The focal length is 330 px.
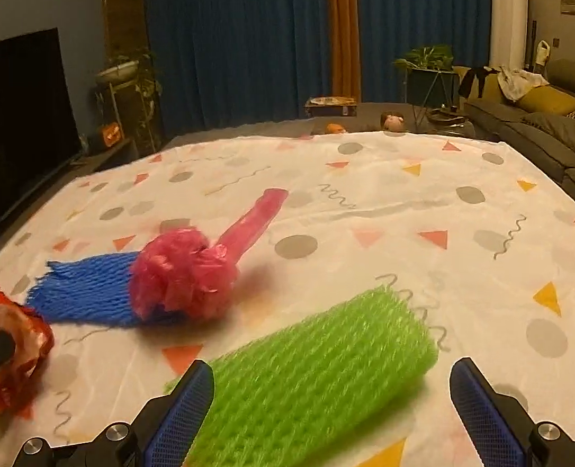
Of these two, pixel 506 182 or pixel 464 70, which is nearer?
pixel 506 182

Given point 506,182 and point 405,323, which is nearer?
point 405,323

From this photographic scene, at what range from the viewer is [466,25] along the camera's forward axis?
7.715ft

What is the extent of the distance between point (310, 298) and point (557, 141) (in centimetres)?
179.6

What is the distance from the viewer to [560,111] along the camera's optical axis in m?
1.478

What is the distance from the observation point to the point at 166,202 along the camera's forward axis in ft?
1.168

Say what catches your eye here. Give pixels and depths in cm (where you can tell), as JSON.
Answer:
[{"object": "pink plastic bag", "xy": [189, 272], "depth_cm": 17.6}, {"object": "blue foam net", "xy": [89, 288]}, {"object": "green foam net", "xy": [311, 389]}]

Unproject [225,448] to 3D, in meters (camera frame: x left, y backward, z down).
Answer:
(0.028, -0.110, 0.084)

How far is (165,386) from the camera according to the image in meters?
0.159

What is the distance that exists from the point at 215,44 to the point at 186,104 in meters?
0.675

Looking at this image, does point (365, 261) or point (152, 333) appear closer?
point (152, 333)

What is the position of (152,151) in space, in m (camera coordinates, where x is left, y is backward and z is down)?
(1.026, -2.279, -0.640)

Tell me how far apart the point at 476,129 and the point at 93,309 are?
7.986 feet

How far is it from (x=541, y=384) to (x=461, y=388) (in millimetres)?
89

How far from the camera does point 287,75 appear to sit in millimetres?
2857

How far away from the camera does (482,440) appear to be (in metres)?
0.069

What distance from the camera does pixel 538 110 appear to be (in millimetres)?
1649

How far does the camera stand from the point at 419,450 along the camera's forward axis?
0.370 feet
